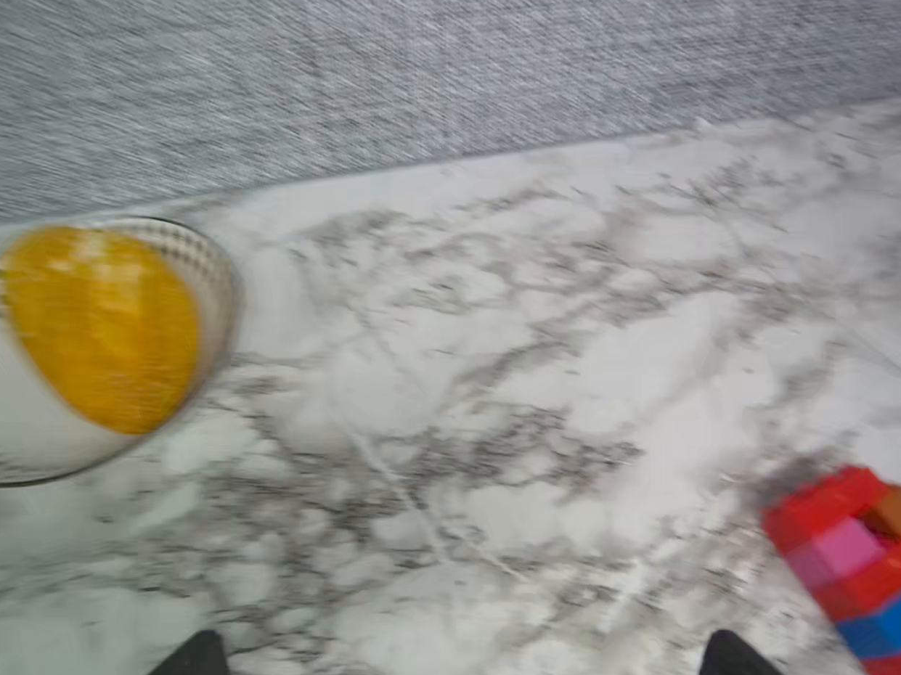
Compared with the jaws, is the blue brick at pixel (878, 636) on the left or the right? Right, no doubt.
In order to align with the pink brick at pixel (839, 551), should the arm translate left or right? I'd say right.
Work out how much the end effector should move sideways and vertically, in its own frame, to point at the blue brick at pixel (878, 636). The gripper should go 20.8 centimeters to the right and 12.6 centimeters down.
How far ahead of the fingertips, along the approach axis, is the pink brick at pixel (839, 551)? The pink brick at pixel (839, 551): 12.5 centimeters.
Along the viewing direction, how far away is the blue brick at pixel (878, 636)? Close to 23.9 centimeters.
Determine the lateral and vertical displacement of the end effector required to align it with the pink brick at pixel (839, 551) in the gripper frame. To center the pink brick at pixel (839, 551) on the tool axis, the gripper moves 20.0 centimeters to the right and 10.2 centimeters down.
